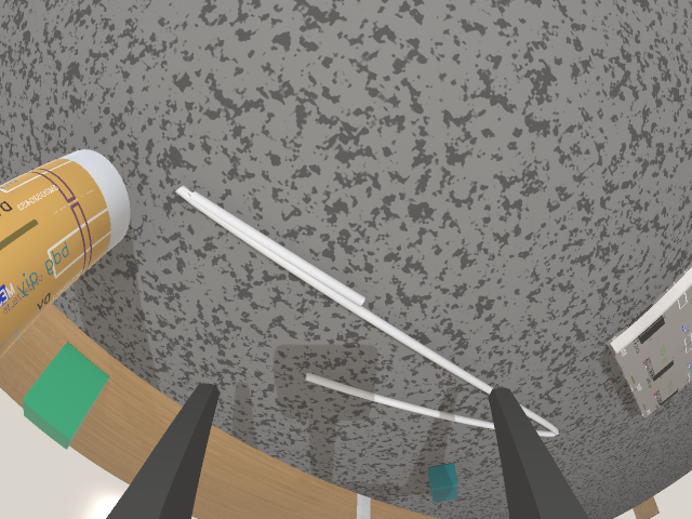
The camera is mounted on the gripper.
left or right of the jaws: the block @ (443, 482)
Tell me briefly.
Right, as far as I can tell.
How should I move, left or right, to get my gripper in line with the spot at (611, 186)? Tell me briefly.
Easy: right.
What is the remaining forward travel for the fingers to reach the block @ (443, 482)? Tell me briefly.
The block @ (443, 482): 0.6 inches.
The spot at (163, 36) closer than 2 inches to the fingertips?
No
